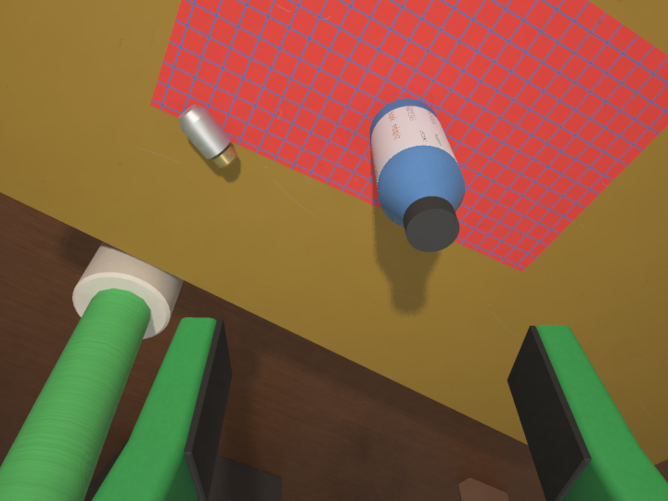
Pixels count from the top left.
To line the gripper up with the bottle, it needs to move 4.0 cm right.
To be in line with the plug, the fingertips should slide 10.0 cm left.
For the fingers to line up with the spot at [600, 10], the hand should shift 16.9 cm right.
